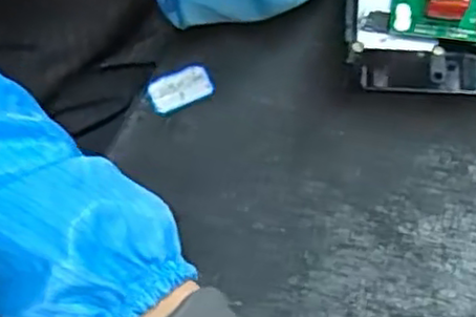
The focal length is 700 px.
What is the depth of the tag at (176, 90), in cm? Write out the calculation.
Edges: (149, 102), (209, 75)
True size ≈ 5.0 cm
Apparent size = √((209 − 149)² + (102 − 75)²) = 66 px
Depth = focal length × true size / apparent size = 700 × 5.0 / 66 = 53.0 cm
